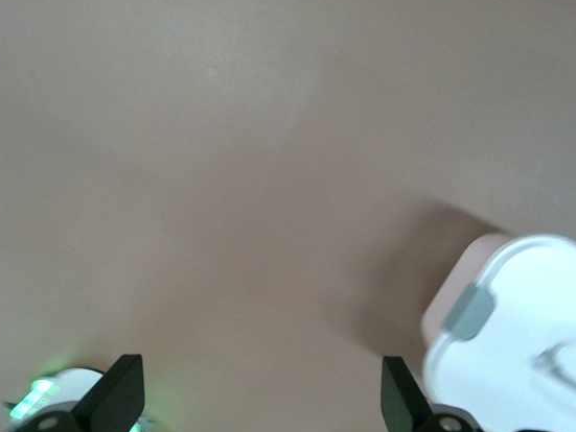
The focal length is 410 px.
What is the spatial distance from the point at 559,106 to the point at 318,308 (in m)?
0.440

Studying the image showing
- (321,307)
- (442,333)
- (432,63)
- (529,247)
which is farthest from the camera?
(321,307)

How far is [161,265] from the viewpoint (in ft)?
2.072

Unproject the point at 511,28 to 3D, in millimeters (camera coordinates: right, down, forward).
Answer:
(296, -248, 538)

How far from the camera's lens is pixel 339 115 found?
1.882 feet

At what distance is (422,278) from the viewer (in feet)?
1.973

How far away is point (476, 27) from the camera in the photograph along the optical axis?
0.541m

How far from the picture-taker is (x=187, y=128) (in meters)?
0.594

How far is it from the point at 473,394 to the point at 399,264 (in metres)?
0.199

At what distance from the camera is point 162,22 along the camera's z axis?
1.881 feet

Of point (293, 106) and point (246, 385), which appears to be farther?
point (246, 385)

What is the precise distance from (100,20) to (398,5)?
41.7 cm

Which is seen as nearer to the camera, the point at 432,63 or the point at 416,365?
the point at 432,63

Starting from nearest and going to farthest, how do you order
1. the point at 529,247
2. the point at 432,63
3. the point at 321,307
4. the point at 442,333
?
the point at 529,247, the point at 442,333, the point at 432,63, the point at 321,307

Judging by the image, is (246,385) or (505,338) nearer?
(505,338)

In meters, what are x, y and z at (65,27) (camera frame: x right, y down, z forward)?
(-0.322, -0.272, 0.585)

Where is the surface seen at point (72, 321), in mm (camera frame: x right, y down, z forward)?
(-356, 176, 661)

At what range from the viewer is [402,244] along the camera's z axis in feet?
1.954

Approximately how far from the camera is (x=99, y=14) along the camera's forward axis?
57.8 cm

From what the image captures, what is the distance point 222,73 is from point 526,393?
1.848ft

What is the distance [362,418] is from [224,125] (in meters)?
0.510

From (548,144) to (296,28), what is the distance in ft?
1.254

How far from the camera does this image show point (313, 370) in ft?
2.098
